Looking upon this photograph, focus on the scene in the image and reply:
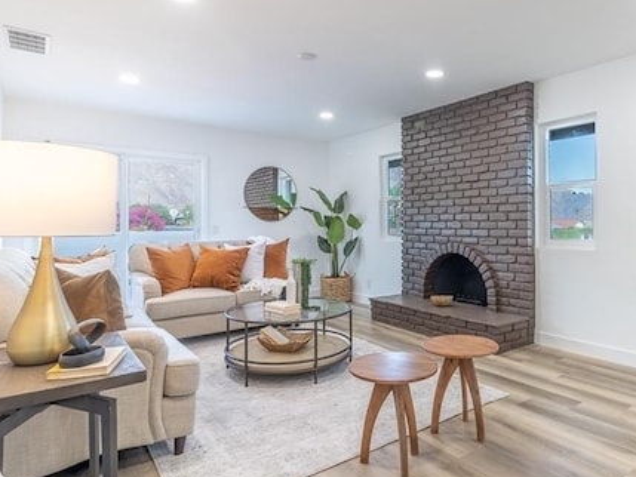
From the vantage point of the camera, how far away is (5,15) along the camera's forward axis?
2903mm

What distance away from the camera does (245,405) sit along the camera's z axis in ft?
9.04

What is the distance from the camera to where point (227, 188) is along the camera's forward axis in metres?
5.98

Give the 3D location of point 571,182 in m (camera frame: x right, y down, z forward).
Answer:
(2.20, -0.48, 3.52)

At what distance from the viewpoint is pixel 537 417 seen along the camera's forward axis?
235 cm

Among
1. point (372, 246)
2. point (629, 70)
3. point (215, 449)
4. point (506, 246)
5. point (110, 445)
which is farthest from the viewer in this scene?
point (372, 246)

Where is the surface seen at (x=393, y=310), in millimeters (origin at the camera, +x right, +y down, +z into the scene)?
(822, 762, 4584)

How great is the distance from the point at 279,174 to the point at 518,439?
16.2 ft

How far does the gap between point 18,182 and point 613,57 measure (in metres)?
3.71

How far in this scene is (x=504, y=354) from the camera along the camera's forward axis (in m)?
3.47

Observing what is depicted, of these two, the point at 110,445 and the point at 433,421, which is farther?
the point at 433,421

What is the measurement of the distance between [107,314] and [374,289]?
3.99 m

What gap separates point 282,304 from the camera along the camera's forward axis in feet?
10.7

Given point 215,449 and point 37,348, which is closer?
point 37,348

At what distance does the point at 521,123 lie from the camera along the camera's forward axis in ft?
12.1

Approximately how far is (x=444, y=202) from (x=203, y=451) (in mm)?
3288

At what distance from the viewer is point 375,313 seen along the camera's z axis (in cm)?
485

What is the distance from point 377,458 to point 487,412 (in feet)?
2.63

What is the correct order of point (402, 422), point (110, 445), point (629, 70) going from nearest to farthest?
point (110, 445) → point (402, 422) → point (629, 70)

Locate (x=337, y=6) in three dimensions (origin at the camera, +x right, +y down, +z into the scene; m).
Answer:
(0.12, -1.35, 2.53)

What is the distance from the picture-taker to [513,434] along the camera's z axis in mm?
2181

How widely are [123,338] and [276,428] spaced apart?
3.08 ft

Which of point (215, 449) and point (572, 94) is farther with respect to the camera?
point (572, 94)
